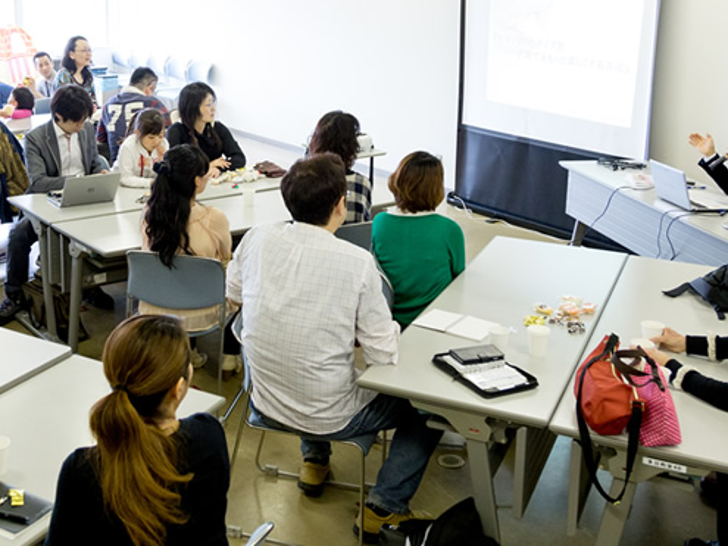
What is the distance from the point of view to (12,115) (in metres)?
7.53

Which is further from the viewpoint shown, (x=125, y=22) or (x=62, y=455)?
(x=125, y=22)

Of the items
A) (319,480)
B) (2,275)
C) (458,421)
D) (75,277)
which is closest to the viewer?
(458,421)

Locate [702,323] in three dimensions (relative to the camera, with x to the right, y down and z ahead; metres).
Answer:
(1.19, 0.18, 3.45)

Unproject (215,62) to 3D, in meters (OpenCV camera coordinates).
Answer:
(-1.81, -2.56, 11.21)

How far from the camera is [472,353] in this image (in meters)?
2.95

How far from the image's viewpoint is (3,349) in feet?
9.38

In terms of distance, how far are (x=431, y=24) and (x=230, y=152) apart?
2838 millimetres

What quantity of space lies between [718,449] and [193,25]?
10080 mm

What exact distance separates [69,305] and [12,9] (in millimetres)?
9451

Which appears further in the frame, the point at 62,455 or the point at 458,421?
the point at 458,421

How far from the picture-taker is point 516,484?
2.91 meters

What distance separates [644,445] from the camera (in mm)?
2537

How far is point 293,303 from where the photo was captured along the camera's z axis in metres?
2.83

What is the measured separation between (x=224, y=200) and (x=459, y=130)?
3291 mm

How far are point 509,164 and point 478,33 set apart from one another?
1.04 meters

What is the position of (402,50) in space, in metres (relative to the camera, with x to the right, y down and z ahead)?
(0.33, -1.96, 8.31)

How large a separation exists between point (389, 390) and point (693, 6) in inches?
169

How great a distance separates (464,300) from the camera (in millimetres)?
3576

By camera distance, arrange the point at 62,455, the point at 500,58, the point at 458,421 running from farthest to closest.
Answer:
the point at 500,58 → the point at 458,421 → the point at 62,455

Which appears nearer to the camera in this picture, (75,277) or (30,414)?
(30,414)

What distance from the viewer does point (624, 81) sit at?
633 cm

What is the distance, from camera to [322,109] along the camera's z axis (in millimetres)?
9511
